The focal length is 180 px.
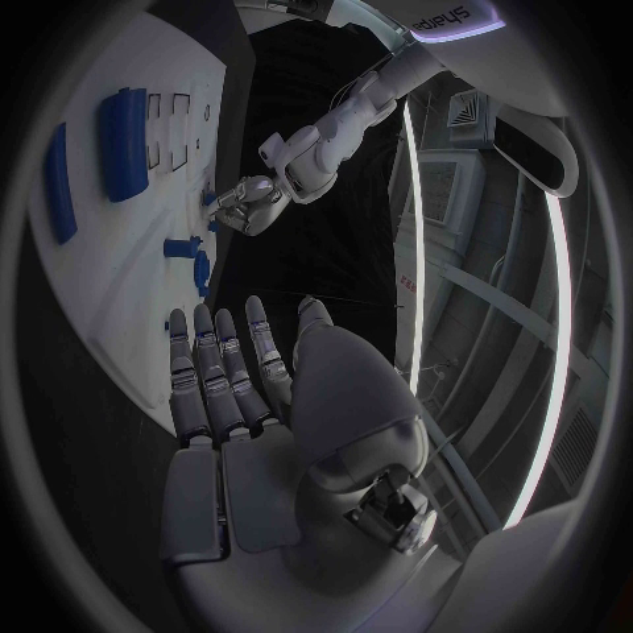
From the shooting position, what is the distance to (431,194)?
78.30 inches

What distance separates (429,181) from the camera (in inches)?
78.62

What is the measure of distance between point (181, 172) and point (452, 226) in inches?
105.26

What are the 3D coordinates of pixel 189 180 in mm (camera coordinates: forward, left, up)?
(177, 161, 145)

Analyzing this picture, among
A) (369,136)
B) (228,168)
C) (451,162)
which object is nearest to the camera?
(228,168)

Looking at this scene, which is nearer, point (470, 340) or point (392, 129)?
point (392, 129)

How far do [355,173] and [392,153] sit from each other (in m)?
0.49

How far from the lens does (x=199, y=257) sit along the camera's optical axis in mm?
264

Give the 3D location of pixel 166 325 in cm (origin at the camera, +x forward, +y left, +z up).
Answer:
(15.3, 15.3, -0.7)

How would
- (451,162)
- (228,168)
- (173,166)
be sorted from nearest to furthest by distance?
1. (173,166)
2. (228,168)
3. (451,162)

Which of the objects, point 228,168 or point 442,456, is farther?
point 442,456

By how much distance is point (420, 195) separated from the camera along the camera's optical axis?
1435mm

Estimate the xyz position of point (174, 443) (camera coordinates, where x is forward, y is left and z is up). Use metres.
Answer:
(0.176, 0.185, -0.138)

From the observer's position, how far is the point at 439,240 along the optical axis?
6.408 feet

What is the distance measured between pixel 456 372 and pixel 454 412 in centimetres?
44.8

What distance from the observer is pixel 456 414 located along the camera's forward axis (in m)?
1.81

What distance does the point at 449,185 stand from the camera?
68.24 inches

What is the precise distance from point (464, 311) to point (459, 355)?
18.75 inches

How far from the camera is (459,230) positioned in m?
1.67

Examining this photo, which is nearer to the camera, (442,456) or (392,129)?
(392,129)

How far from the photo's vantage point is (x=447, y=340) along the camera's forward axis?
207.5 centimetres

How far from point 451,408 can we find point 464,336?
812 mm

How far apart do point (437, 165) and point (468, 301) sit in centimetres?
163.1
